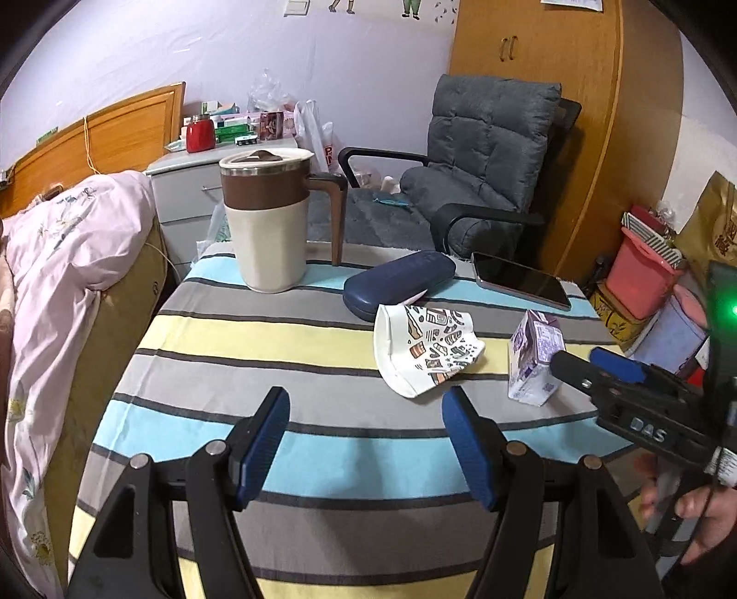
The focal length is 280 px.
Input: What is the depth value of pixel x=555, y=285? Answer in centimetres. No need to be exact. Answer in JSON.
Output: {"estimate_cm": 36}
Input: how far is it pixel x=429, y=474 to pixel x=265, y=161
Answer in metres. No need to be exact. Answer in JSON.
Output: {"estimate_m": 0.27}
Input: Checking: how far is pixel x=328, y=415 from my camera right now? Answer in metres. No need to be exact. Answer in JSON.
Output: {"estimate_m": 0.19}
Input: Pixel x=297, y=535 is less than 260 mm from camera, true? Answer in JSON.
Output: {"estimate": true}
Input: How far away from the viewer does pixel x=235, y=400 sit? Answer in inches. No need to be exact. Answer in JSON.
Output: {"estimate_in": 7}
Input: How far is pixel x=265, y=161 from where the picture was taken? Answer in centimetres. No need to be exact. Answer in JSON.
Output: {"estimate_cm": 20}
